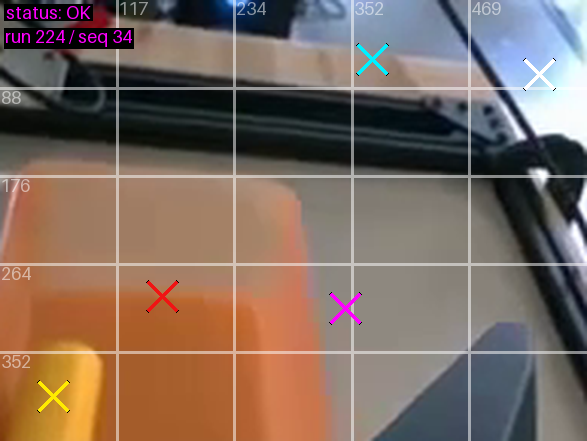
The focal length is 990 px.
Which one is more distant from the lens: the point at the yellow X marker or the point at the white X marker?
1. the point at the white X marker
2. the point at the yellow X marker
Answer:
1
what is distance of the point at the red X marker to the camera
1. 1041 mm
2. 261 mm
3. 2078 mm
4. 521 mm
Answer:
4
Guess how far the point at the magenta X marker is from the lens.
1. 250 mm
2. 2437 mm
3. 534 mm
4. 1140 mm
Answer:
3
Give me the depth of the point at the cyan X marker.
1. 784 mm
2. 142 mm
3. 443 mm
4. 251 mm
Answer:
1
